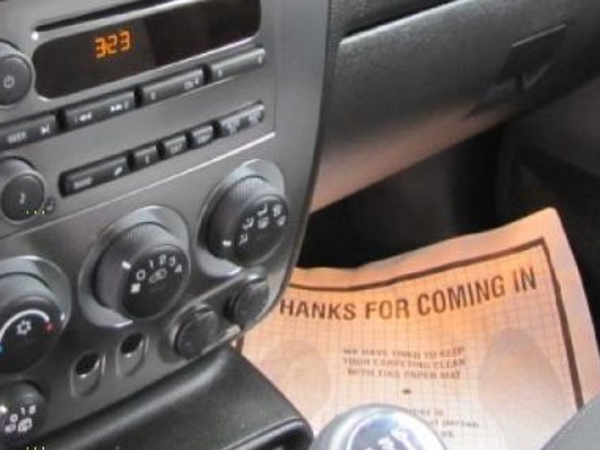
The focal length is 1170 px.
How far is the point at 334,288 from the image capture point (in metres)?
1.22

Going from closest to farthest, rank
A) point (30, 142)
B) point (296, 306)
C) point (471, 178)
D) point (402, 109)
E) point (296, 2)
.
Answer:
point (30, 142) → point (296, 2) → point (402, 109) → point (296, 306) → point (471, 178)

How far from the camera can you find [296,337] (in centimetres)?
115

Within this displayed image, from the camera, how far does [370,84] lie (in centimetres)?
90

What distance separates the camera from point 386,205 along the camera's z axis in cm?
139

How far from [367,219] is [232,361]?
0.56 meters

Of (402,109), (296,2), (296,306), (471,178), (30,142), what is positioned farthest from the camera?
(471,178)

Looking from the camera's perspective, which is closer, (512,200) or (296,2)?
(296,2)

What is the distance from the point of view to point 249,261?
0.79 meters

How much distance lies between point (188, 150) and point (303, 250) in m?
0.63

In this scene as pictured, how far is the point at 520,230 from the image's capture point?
1.20 m

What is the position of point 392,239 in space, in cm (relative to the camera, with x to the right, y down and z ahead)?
(11, 2, 141)

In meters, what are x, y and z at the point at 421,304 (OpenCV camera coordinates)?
(0.12, 0.08, 1.20)

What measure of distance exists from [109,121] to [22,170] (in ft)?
0.20

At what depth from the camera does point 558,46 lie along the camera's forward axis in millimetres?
1095

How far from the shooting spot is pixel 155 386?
2.69 ft

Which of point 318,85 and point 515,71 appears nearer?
point 318,85

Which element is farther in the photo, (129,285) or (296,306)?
(296,306)

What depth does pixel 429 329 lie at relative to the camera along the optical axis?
3.86 feet

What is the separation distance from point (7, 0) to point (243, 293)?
0.96 feet

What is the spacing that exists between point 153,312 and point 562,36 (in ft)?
1.79

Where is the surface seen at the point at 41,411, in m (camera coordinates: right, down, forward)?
(-0.15, 0.11, 0.71)

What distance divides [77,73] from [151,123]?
0.06 meters
